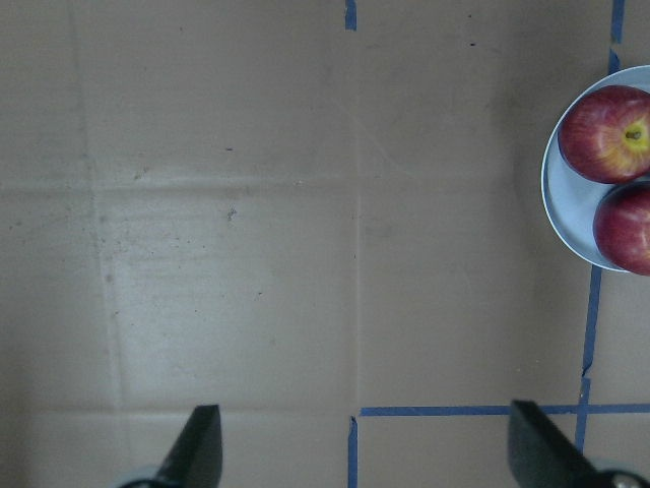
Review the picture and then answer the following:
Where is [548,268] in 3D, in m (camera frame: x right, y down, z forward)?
(0.216, 0.023, 0.458)

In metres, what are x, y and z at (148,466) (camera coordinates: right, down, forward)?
(-0.189, 0.235, 0.501)

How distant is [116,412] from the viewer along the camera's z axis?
490mm

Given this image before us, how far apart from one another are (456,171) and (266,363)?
26.5 centimetres

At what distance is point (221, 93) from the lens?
1.407 ft

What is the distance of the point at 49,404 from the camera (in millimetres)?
489

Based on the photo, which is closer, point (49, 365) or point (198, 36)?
point (198, 36)

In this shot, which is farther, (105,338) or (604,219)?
(105,338)

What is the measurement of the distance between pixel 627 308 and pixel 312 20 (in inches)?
16.07

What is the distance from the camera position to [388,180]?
17.45 inches

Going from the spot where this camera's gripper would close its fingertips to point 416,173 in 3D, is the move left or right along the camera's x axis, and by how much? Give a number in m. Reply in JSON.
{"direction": "right", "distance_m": 0.073}

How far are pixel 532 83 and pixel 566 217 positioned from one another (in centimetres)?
12.6

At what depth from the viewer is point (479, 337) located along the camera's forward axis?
0.472 meters

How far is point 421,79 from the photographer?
0.426 meters

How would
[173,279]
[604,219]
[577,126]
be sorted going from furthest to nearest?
[173,279] → [604,219] → [577,126]

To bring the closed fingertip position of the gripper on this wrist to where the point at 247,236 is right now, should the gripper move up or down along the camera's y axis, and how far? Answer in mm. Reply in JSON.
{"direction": "up", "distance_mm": 67}

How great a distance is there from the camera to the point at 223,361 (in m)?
0.479

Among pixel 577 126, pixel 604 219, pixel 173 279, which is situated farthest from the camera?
pixel 173 279

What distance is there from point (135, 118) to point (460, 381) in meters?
0.407

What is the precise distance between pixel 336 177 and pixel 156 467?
36.0 centimetres

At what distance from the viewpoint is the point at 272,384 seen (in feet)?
1.586

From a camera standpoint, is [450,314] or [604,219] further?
[450,314]

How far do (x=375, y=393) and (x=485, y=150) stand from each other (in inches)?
10.38

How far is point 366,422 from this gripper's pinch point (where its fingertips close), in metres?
0.355

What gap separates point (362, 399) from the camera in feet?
1.595

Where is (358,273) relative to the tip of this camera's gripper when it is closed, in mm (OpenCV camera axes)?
(19, -30, 300)

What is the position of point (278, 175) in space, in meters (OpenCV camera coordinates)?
(-0.045, -0.066, 0.443)
